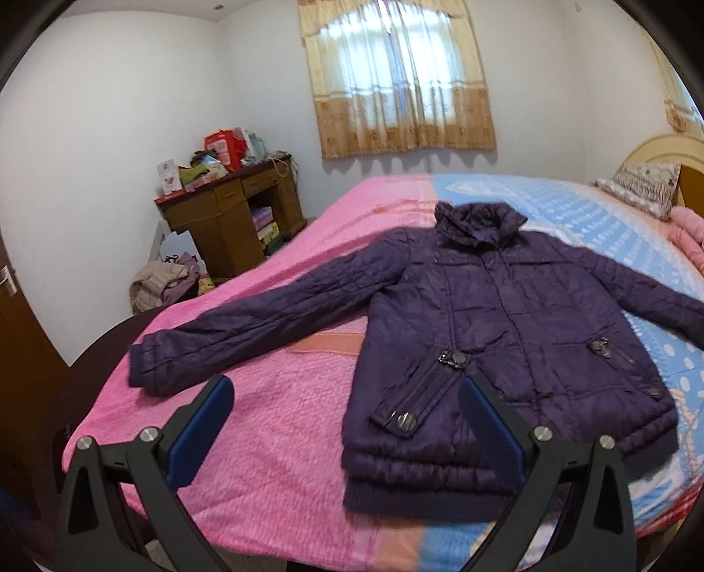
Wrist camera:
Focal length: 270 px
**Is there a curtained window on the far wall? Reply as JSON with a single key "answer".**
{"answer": "yes"}

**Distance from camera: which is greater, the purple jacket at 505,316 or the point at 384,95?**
the point at 384,95

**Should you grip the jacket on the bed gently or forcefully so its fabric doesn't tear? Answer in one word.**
Gently

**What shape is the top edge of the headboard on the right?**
The top edge of the headboard is curved like an arch.

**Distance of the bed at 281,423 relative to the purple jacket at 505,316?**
0.286 metres

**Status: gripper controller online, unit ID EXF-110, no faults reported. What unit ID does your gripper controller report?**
The gripper controller reports unit ID EXF-110.

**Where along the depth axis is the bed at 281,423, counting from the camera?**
0.253 metres

